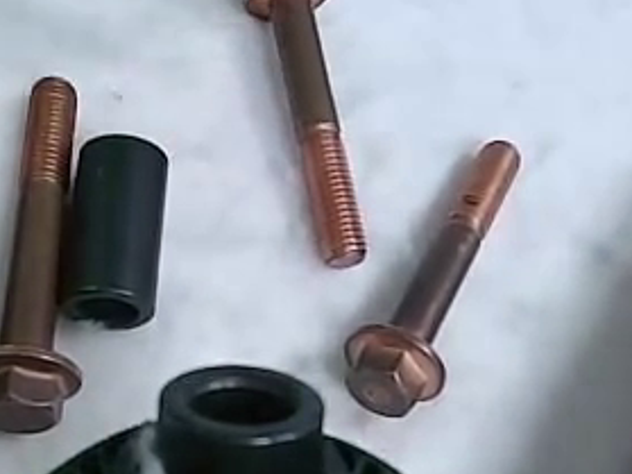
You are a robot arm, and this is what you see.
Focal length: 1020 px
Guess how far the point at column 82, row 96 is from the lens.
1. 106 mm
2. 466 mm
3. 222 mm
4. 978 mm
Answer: 3
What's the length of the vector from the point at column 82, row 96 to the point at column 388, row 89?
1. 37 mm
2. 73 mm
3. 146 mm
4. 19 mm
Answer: 2
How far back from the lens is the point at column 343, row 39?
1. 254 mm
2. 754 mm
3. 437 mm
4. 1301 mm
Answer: 1
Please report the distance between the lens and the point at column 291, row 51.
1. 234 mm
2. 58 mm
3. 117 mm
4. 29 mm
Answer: 1
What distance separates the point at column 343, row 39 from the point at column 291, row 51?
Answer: 24 mm
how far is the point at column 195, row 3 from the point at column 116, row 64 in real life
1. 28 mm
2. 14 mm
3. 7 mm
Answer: 1
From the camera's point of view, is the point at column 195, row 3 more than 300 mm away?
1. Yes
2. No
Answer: 2
